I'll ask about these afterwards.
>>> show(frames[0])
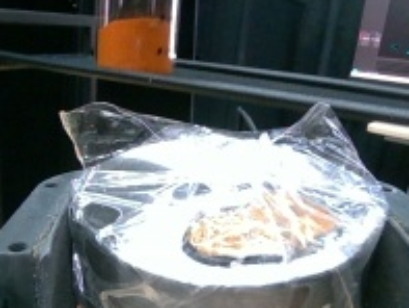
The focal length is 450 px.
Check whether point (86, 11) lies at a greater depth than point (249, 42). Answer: No.
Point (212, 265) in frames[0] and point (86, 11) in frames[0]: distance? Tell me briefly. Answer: The distance is about 153.4 centimetres.
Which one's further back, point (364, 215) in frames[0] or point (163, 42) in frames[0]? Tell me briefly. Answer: Point (163, 42) in frames[0].
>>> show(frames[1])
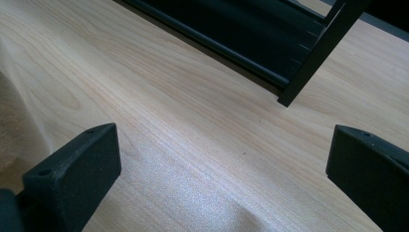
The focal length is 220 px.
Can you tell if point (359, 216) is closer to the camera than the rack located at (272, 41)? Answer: Yes.
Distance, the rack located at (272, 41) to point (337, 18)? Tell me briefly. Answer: roughly 10.9 centimetres
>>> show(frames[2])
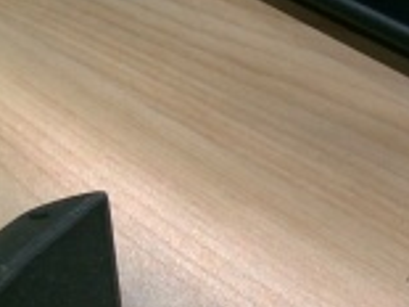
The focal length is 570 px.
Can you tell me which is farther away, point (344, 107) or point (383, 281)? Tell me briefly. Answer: I'd go with point (344, 107).
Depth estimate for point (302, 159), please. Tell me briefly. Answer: Estimated at 17.5 centimetres.
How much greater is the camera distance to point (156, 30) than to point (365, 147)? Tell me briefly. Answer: That's about 3.1 centimetres.
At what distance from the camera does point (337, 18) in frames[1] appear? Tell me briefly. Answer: Roughly 14.4 centimetres from the viewpoint.
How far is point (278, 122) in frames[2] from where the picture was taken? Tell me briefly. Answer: About 18.6 centimetres from the camera.
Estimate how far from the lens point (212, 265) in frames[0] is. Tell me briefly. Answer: Point (212, 265) in frames[0] sits about 6.9 centimetres away.
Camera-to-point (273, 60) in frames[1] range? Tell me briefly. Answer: The camera is 22.3 centimetres from point (273, 60) in frames[1].
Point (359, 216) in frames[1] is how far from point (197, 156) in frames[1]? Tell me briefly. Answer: Looks like 11.9 centimetres.
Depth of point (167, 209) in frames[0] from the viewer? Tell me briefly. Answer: Depth: 8.1 centimetres.
